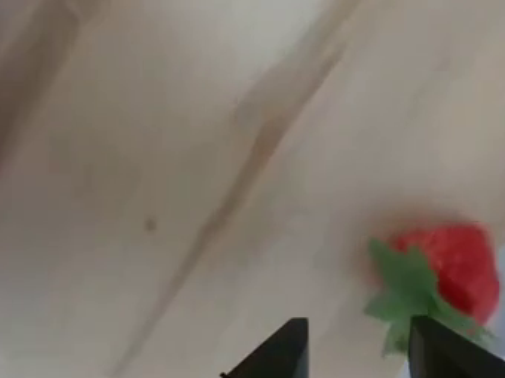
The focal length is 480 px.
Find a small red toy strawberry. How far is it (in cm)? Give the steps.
Location: (435, 264)
Edges: (382, 292), (498, 281)
Size in pixels = sqrt((498 - 382)^2 + (292 - 281)^2) = 117 px
True size: about 3.3 cm
Depth = focal length * true size / size in pixels = 480 * 3.3 / 117 = 13.5 cm
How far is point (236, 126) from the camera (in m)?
0.11
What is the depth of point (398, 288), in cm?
12.6
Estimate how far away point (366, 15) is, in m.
0.11
